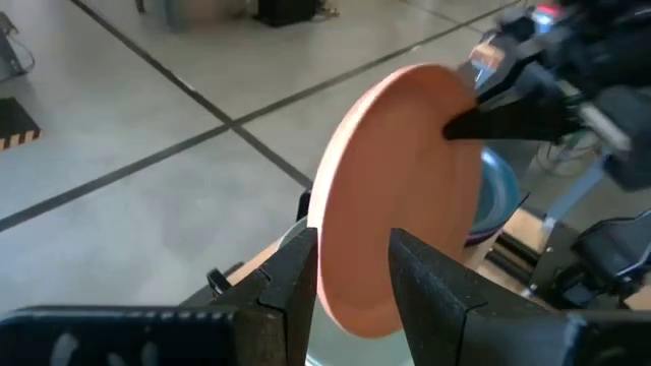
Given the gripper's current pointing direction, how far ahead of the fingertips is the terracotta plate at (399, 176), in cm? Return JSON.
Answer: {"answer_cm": 13.6}
